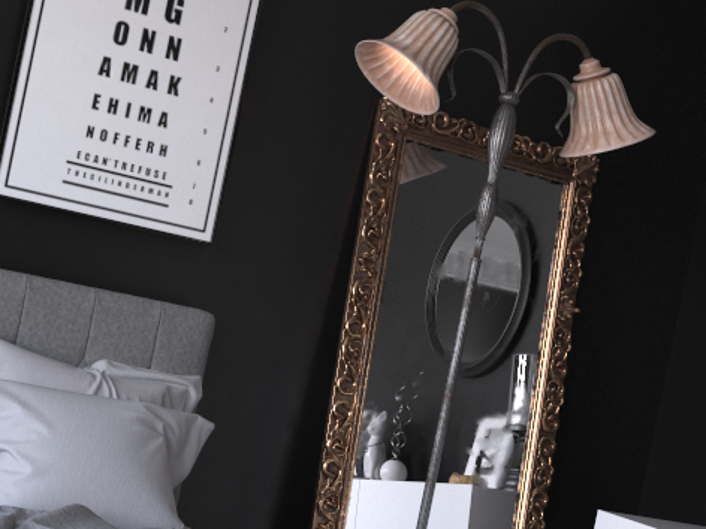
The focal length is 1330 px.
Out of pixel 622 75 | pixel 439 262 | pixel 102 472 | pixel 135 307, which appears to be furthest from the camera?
pixel 622 75

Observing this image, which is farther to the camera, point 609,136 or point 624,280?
point 624,280

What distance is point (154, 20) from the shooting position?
14.4ft

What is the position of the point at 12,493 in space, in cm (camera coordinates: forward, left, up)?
(348, 91, -62)

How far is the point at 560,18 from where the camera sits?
5.22 meters

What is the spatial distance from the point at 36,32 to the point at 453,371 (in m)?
1.72

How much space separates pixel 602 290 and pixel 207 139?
1.80 m

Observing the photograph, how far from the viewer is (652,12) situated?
17.8 feet

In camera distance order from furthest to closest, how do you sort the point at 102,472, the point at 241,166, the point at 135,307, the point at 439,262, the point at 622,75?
1. the point at 622,75
2. the point at 439,262
3. the point at 241,166
4. the point at 135,307
5. the point at 102,472

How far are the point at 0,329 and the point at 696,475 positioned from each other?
2799mm

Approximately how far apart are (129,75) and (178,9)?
0.28 metres

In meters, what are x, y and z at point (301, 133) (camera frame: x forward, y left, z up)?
(4.72, 0.19, 0.46)

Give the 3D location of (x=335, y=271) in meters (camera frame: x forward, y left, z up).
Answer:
(4.81, 0.06, -0.03)

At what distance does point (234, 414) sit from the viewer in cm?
465

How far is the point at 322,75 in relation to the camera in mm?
4753

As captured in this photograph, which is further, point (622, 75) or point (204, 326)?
point (622, 75)

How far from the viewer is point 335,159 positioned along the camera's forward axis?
479cm

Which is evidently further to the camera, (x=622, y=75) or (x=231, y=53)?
(x=622, y=75)

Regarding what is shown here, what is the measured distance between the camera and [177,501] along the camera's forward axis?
4.41 m

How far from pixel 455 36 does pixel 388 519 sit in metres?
1.75

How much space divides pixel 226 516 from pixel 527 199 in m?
1.66

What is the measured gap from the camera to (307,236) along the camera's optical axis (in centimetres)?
475

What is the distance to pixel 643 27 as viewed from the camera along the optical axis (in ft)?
17.8
